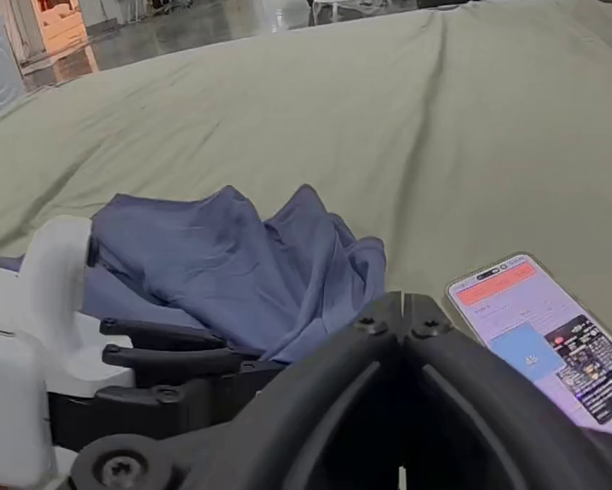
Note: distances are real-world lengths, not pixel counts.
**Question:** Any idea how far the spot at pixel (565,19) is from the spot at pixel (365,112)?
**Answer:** The distance from the spot at pixel (565,19) to the spot at pixel (365,112) is 58.8 centimeters.

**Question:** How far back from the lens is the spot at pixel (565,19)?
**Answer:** From the lens, the spot at pixel (565,19) is about 66.2 centimeters away.

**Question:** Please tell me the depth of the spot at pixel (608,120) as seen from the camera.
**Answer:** Seen from the camera, the spot at pixel (608,120) lies at a depth of 35.7 centimeters.

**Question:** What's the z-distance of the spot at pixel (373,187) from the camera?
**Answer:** Relative to the camera, the spot at pixel (373,187) sits at a depth of 38.4 centimeters.

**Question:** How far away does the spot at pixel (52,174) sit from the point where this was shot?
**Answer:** Judging by eye, the spot at pixel (52,174) is 59.0 centimeters from the camera.

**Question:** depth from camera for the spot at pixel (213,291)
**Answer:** In this image, the depth of the spot at pixel (213,291) is roughly 30.0 centimeters.

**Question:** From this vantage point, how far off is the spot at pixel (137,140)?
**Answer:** The range from the camera to the spot at pixel (137,140) is 61.3 centimeters.

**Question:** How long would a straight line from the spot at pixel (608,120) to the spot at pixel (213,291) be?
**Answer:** The Euclidean distance from the spot at pixel (608,120) to the spot at pixel (213,291) measures 44.2 centimeters.

